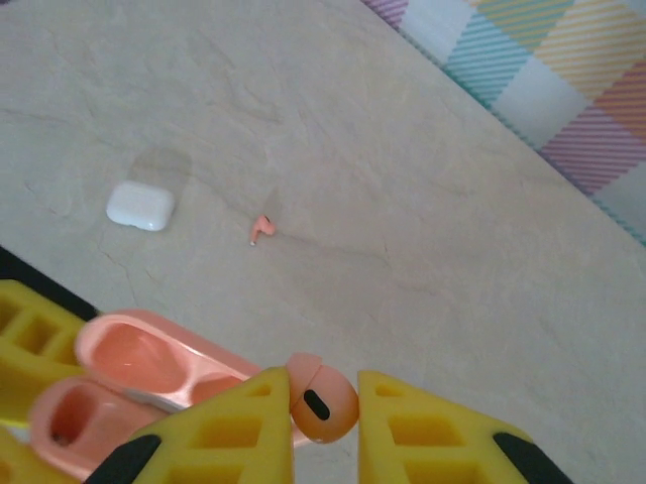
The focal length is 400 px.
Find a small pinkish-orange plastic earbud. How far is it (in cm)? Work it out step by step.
Pixel: (324, 400)
Edges: (319, 357), (328, 442)
Apparent size = sqrt((328 - 319)^2 + (442 - 357)^2) = 85 px
Actual size ≈ 1.9 cm
Distance = focal length * actual size / apparent size = 400 * 1.9 / 85 = 8.9 cm
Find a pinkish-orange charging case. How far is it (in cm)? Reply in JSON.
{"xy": [139, 358], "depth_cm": 10.8}
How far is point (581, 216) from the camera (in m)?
0.483
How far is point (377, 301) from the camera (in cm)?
39.9
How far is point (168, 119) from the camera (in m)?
0.441
